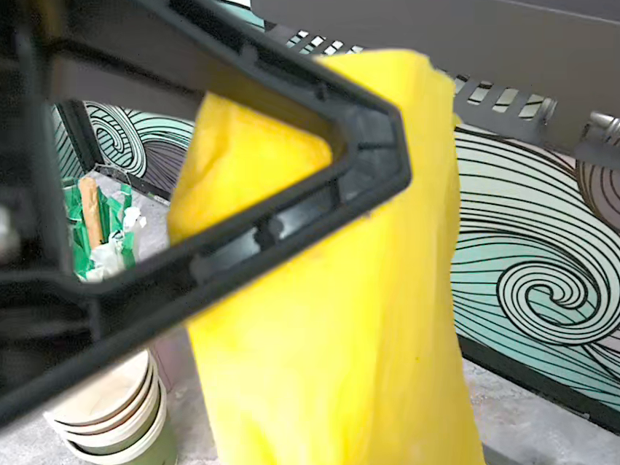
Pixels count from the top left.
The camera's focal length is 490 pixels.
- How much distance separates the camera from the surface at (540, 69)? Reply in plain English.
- The camera depth at the surface at (540, 69) is 252 mm.
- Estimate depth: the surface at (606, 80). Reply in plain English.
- In camera coordinates, the surface at (606, 80) has a depth of 239 mm.
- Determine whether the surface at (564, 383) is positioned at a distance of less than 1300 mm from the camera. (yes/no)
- Yes
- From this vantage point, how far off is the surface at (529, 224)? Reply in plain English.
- The distance between the camera and the surface at (529, 224) comes out to 484 mm.
